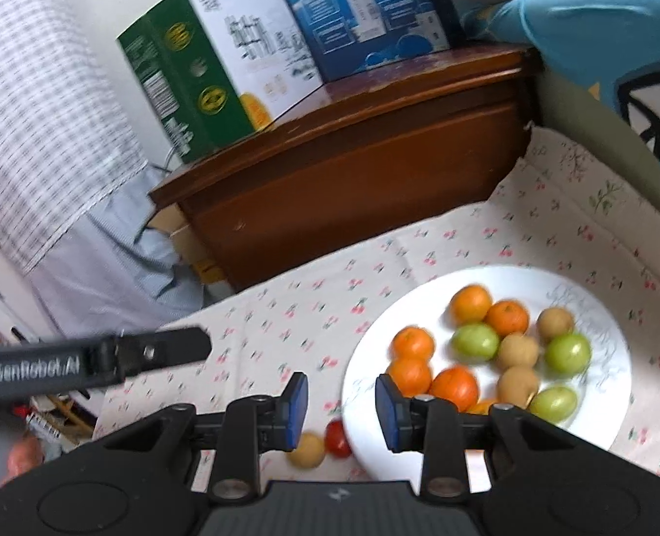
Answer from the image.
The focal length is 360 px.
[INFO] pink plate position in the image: Not in frame.
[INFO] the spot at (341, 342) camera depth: 0.318 m.
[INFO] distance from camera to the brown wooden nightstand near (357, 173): 0.403 m.
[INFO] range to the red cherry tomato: 0.223 m.
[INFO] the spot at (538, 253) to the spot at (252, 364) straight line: 0.294 m.
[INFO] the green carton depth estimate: 0.330 m.
